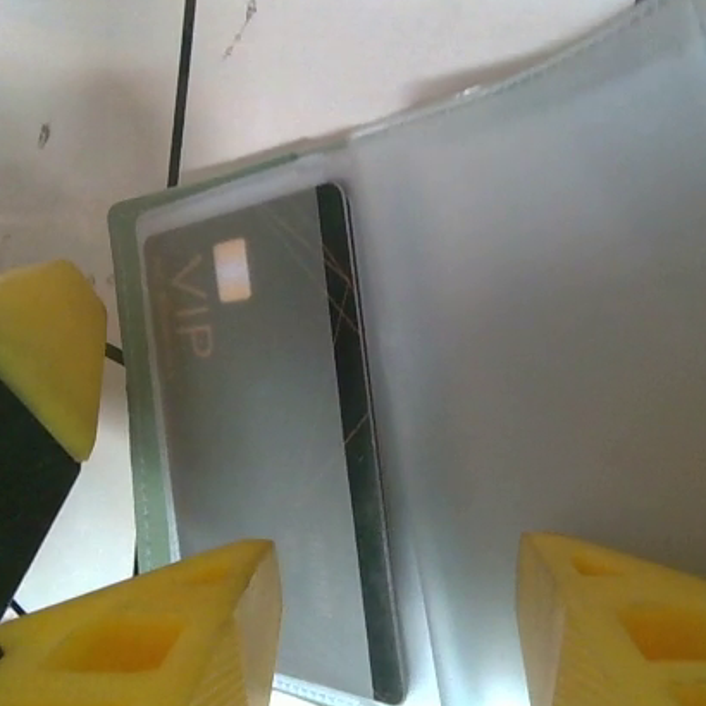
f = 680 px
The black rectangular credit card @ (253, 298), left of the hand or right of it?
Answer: Left.
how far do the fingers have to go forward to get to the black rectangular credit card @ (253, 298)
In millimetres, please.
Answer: 51 millimetres.
